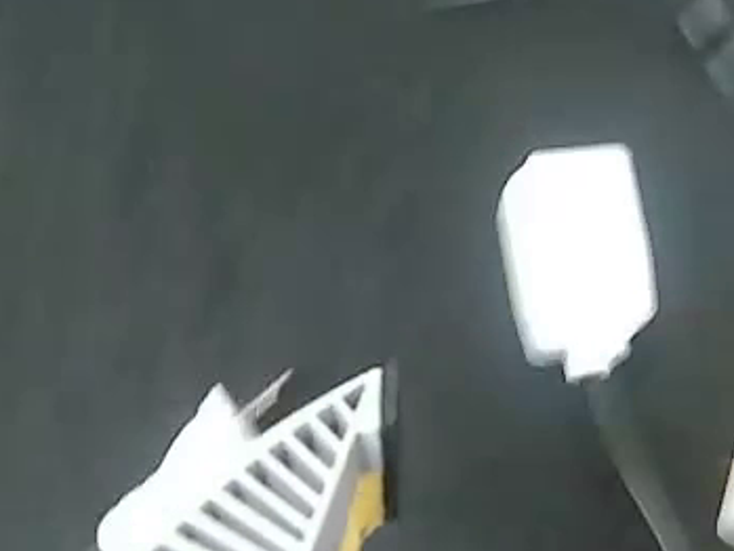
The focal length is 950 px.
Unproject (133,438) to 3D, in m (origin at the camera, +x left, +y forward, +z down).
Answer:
(0.059, 0.251, 0.041)

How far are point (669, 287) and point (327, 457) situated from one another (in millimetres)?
190

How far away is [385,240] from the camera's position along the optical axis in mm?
279

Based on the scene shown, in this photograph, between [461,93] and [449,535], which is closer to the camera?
[449,535]

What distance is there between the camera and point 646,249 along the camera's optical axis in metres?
0.282

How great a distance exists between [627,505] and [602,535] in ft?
0.035

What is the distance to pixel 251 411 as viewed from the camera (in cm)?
25.3

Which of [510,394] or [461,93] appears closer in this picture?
[510,394]

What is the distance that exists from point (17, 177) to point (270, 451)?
19.8 cm

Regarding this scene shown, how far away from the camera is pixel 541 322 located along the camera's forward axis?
250 mm

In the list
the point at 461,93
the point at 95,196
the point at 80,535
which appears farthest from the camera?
the point at 461,93

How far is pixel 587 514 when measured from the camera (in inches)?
9.72

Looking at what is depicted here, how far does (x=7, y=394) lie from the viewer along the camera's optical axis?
25.5 centimetres

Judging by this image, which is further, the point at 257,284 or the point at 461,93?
the point at 461,93

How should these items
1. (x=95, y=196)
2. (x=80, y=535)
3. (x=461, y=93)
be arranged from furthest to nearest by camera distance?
(x=461, y=93)
(x=95, y=196)
(x=80, y=535)

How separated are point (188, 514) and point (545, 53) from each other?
245mm

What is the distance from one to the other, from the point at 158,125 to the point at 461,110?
9.3cm

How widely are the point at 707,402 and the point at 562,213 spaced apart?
0.067 metres

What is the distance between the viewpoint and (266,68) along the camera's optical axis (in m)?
0.303

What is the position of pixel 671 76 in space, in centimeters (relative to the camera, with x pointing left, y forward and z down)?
(-10.1, 31.0, -6.6)

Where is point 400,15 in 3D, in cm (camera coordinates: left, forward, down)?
(-1.1, 31.5, -8.6)

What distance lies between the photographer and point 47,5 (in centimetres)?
30.8

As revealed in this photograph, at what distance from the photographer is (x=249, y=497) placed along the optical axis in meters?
0.105
